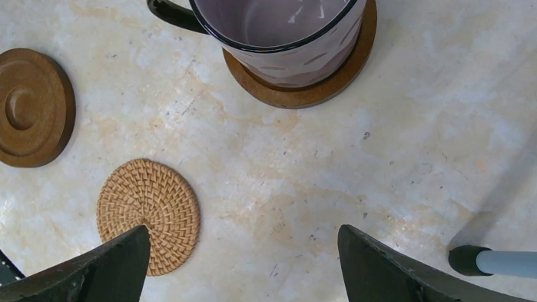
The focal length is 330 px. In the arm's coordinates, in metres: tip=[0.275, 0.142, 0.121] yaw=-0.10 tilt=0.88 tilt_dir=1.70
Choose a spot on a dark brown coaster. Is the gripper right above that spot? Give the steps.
Dark brown coaster: at (25, 108)
Going straight down, the gripper lands at: (283, 211)
Offset right in the image ≈ -0.243 m
Offset up in the image ≈ 0.089 m
Image right, in the arm's axes = (cos(yaw), sin(yaw)) = (cos(-0.10), sin(-0.10)) = (0.995, -0.100)
Image up, in the arm's axes = (-sin(yaw), cos(yaw)) = (0.100, 0.995)
Move = offset right × image right + offset up × image up = -0.243 × (0.995, -0.100) + 0.089 × (0.100, 0.995) = (-0.233, 0.113) m
Target = tip + move = (0.275, 0.142) + (-0.233, 0.113) = (0.042, 0.255) m
Distance to move = √((-0.233)² + 0.113²) = 0.259 m
Lined up (within 0.02 m)? 0.259 ≥ 0.02, so no
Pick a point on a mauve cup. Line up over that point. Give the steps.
Mauve cup: at (280, 31)
Going straight down, the gripper lands at: (283, 211)
Offset right in the image ≈ -0.001 m
Offset up in the image ≈ 0.131 m
Image right, in the arm's axes = (cos(yaw), sin(yaw)) = (cos(-0.10), sin(-0.10)) = (0.995, -0.100)
Image up, in the arm's axes = (-sin(yaw), cos(yaw)) = (0.100, 0.995)
Move = offset right × image right + offset up × image up = -0.001 × (0.995, -0.100) + 0.131 × (0.100, 0.995) = (0.012, 0.130) m
Target = tip + move = (0.275, 0.142) + (0.012, 0.130) = (0.287, 0.272) m
Distance to move = √(0.012² + 0.130²) = 0.131 m
Lined up before the move (within 0.02 m)? 0.131 ≥ 0.02, so no
